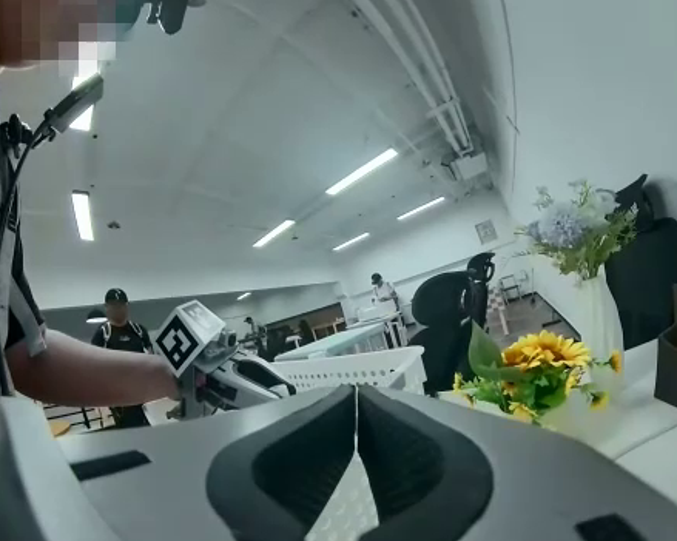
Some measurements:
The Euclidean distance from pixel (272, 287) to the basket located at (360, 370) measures 566cm.
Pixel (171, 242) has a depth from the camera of 453cm.
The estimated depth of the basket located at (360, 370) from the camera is 33cm.
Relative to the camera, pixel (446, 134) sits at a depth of 256cm.
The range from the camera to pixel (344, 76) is 235cm.
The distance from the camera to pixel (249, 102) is 243cm.
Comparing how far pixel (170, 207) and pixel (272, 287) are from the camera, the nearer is pixel (170, 207).
